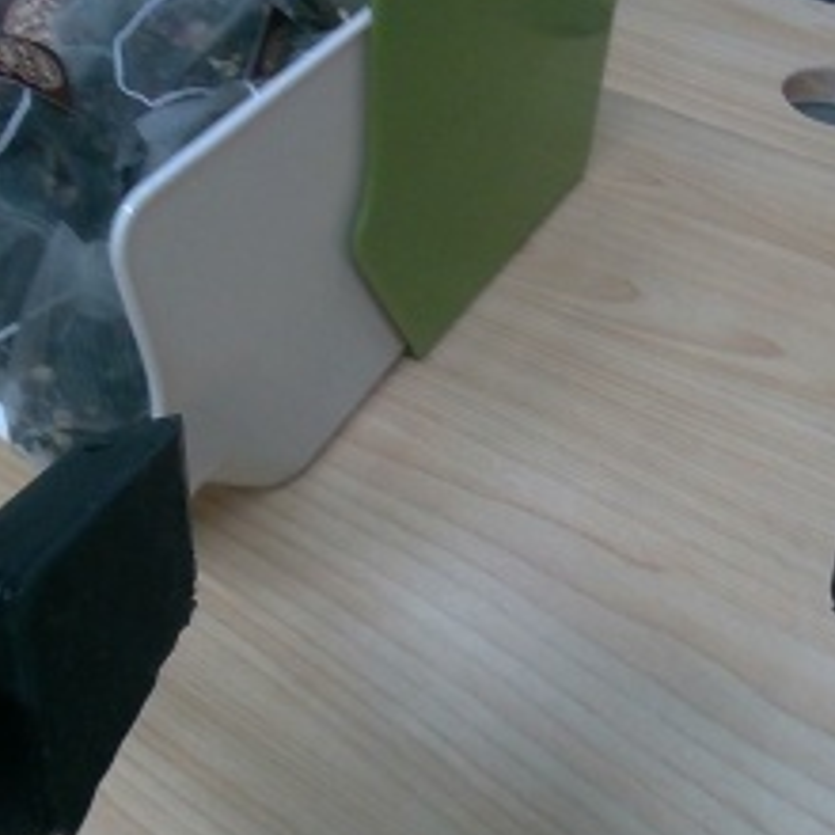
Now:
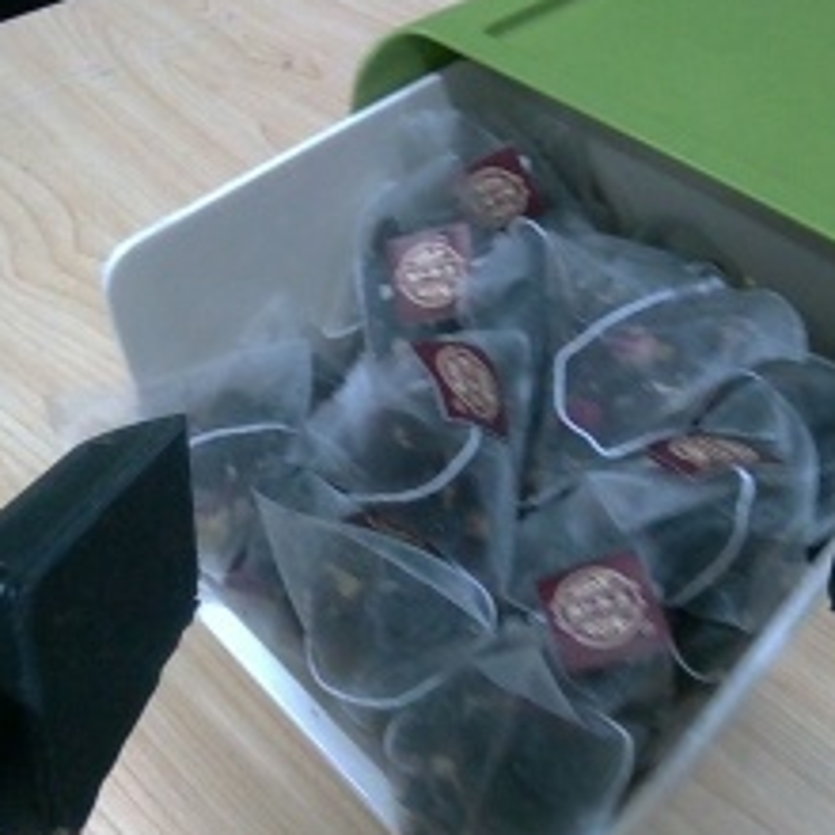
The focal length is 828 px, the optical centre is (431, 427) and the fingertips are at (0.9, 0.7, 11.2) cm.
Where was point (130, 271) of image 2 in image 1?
out of view
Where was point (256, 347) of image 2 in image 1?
out of view
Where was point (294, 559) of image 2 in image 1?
out of view
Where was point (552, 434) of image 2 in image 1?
[119, 107]
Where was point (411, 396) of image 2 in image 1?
out of view
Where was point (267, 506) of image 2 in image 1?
out of view
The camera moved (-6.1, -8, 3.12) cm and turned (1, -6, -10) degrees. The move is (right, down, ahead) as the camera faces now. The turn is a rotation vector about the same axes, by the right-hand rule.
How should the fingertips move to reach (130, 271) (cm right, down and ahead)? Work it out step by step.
Match in image 1: out of view, so can't triangulate
Estimated depth ~ 16.4 cm
Right of the camera = (x - centre x) * depth / focal length = (130 - 431) * 16.4 / 828 = -6.0 cm
Down from the camera = (y - centre y) * depth / focal length = (271 - 427) * 16.4 / 828 = -3.1 cm
Offset = (right, down, depth) - fingertips = (-6.0, -3.1, 16.4) - (0.9, 0.7, 11.2) = (-6.9, -3.8, 5.2) cm
Would closing now pinch that exact spot? no
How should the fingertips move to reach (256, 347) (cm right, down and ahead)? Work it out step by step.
Match in image 1: out of view, so can't triangulate
Estimated depth ~ 18.9 cm
Right of the camera = (x - centre x) * depth / focal length = (256 - 431) * 18.9 / 828 = -4.0 cm
Down from the camera = (y - centre y) * depth / focal length = (347 - 427) * 18.9 / 828 = -1.8 cm
Offset = (right, down, depth) - fingertips = (-4.0, -1.8, 18.9) - (0.9, 0.7, 11.2) = (-4.9, -2.5, 7.7) cm
Would closing now pinch that exact spot? no
